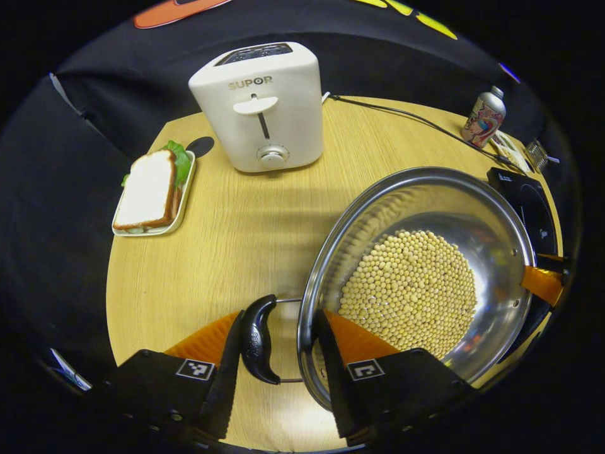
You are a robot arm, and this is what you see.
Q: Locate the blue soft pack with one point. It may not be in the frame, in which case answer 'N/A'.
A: N/A
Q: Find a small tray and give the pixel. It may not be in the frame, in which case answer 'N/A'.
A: x=182, y=207
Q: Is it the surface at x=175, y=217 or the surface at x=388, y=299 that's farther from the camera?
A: The surface at x=175, y=217
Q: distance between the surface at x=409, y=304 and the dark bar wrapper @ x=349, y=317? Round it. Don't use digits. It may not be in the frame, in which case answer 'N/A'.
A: N/A
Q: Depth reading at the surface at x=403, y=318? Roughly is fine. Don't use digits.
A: One hundred fifty-seven millimetres
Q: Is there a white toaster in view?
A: Yes
